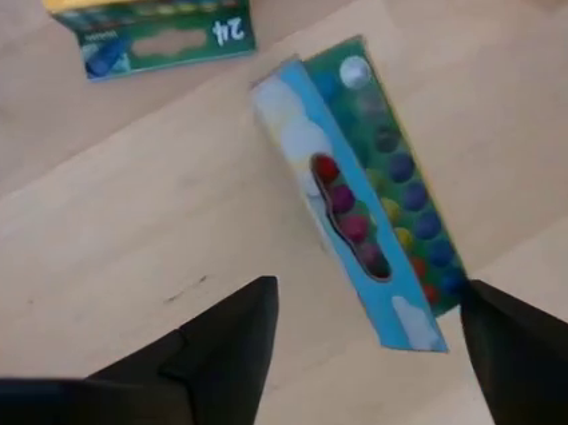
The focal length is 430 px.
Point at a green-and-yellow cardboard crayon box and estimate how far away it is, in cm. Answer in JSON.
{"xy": [150, 22], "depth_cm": 17.4}
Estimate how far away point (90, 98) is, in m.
0.18
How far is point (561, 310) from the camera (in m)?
0.23
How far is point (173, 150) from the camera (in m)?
0.19
